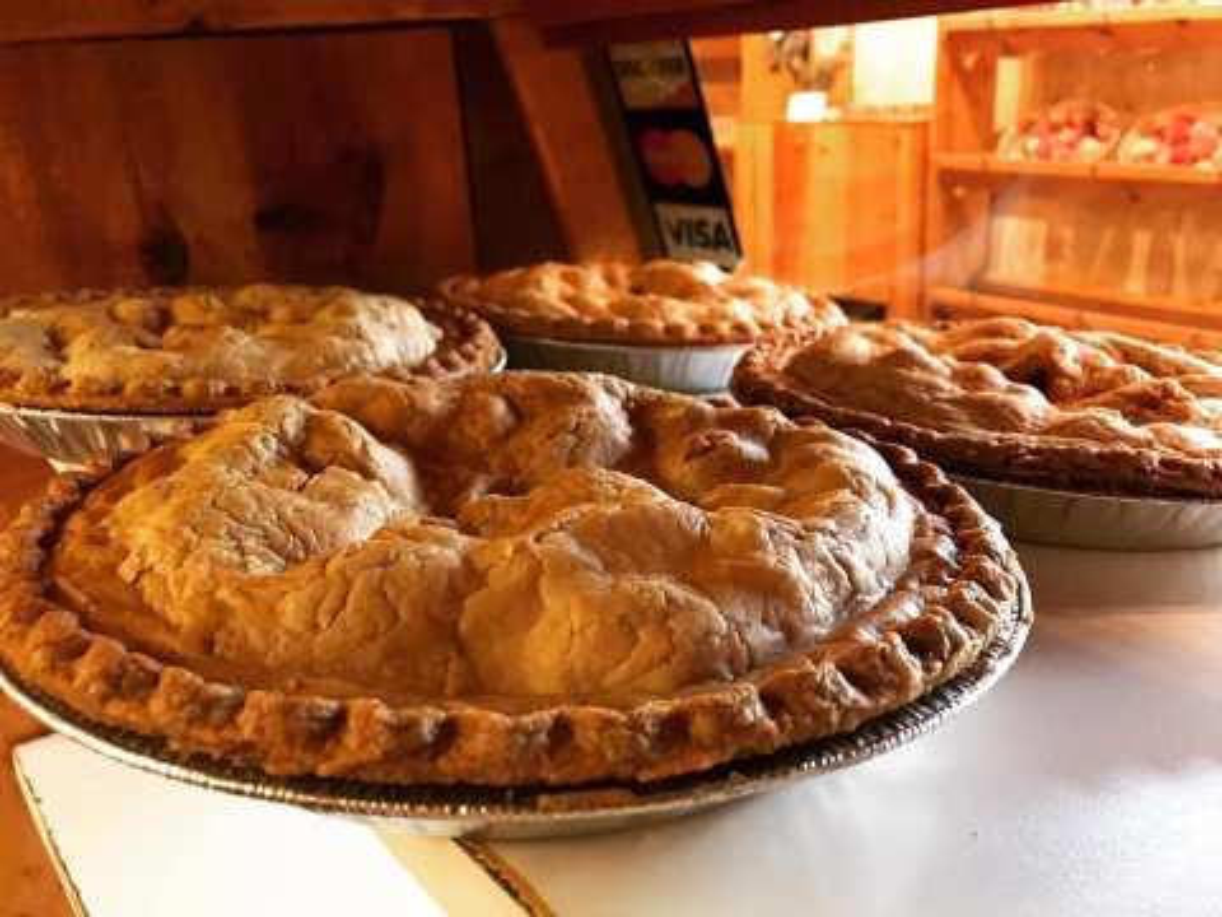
Point (632, 131) is farther from the camera than point (739, 459) by 43.8 cm.
Of the pair point (1116, 622) and point (492, 14), the one farther out is point (492, 14).
The pie at pixel (640, 301) lies at roughly 114.2 cm from the camera.
